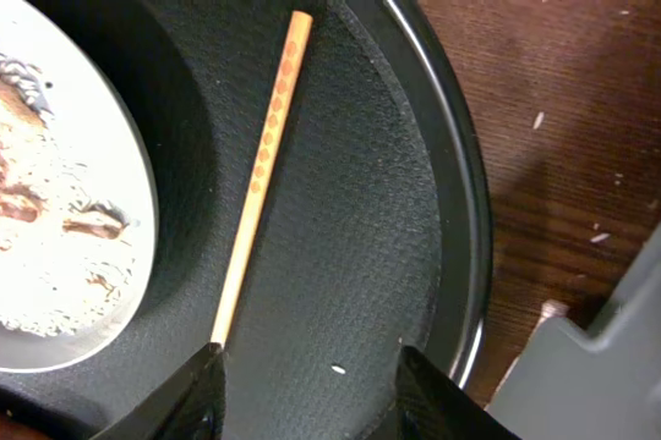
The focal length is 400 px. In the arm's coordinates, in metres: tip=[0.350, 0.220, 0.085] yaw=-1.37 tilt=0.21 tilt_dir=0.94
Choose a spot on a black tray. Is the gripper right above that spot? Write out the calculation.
Black tray: pixel (369, 279)
Going straight down, the gripper lands at: (332, 241)
Offset right in the picture ≈ 0.017 m
Offset up in the picture ≈ -0.018 m
Picture right, in the arm's axes = (cos(yaw), sin(yaw)) = (cos(-1.37), sin(-1.37)) = (0.199, -0.980)
Picture up, in the arm's axes = (-sin(yaw), cos(yaw)) = (0.980, 0.199)
Move = offset right * picture right + offset up * picture up = 0.017 * (0.199, -0.980) + (-0.018) * (0.980, 0.199) = (-0.014, -0.020) m
Target = tip + move = (0.350, 0.220) + (-0.014, -0.020) = (0.336, 0.200) m
Length of the move = sqrt((-0.014)^2 + (-0.020)^2) = 0.024 m
Lined up (within 0.02 m)? 0.024 >= 0.02, so no
